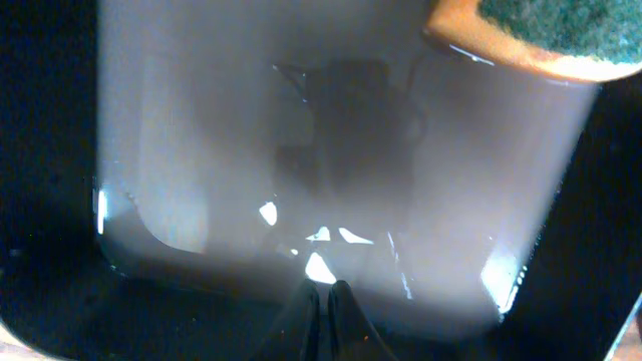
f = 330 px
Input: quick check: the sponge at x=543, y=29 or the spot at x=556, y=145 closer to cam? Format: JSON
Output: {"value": "sponge at x=543, y=29"}
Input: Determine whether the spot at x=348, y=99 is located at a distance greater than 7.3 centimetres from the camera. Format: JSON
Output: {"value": true}
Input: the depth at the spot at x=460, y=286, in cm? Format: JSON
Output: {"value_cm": 13.3}
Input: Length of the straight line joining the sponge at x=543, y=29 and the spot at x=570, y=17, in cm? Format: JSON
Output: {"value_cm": 0.6}
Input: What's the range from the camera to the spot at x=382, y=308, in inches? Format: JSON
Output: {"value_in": 5.4}
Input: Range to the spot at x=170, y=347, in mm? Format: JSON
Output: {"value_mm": 119}
